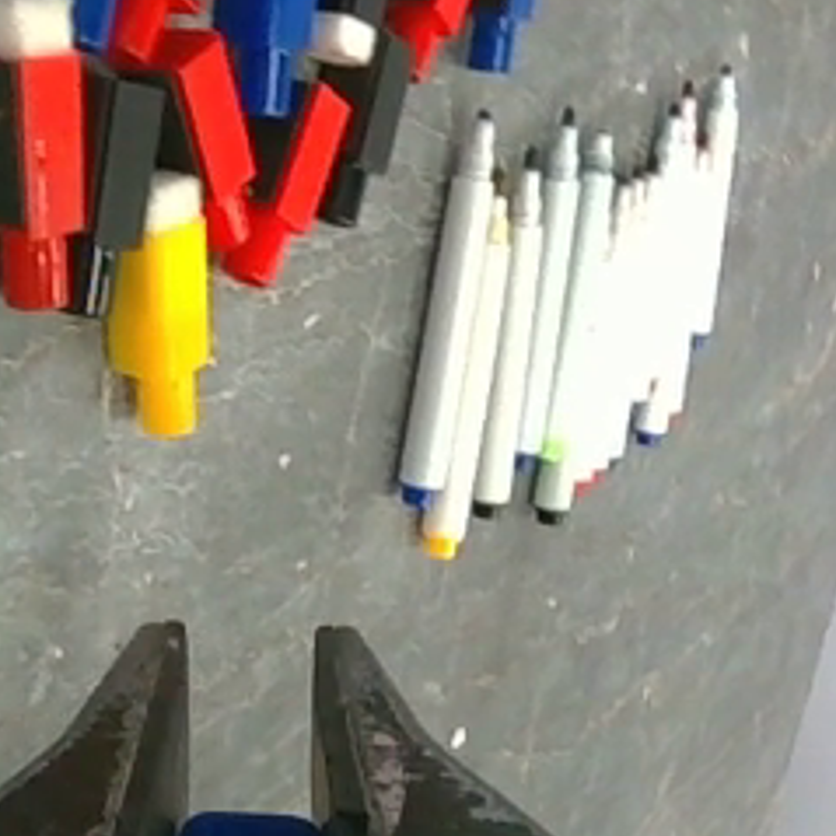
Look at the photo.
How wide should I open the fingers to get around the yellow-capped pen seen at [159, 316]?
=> Probably around 0.6 inches.
